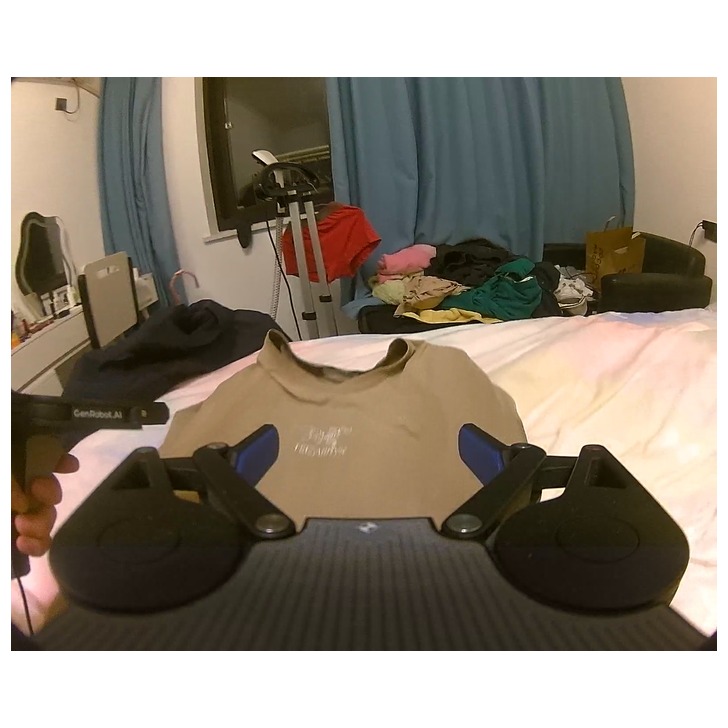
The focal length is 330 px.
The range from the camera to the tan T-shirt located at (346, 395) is 43.6 centimeters.
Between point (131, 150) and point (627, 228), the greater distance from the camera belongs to point (131, 150).
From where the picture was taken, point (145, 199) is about 135.8 centimeters away.
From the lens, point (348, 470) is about 31.3 centimeters away.
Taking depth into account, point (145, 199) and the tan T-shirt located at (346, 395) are 178.0 centimeters apart.
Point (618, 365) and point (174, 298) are 192.9 centimeters apart.
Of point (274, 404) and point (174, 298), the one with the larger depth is point (174, 298).
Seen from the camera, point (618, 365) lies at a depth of 41.0 centimeters.
